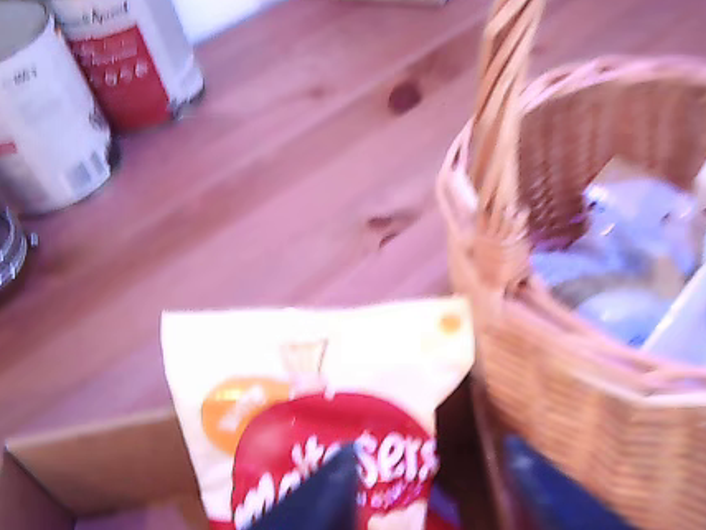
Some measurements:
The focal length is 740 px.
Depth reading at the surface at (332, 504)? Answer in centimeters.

roughly 10.8 centimeters

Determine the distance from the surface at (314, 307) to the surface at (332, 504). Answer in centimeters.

roughly 32.3 centimeters

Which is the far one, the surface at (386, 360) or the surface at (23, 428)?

the surface at (23, 428)

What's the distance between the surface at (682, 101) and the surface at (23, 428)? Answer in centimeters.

roughly 37.2 centimeters

